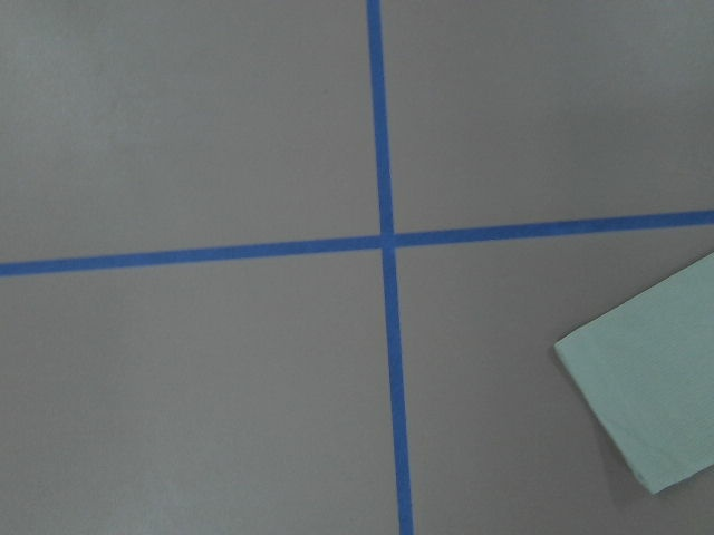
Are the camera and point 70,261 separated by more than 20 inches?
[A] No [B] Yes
A
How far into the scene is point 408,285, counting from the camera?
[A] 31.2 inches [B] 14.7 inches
B
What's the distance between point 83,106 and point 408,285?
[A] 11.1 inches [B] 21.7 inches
A
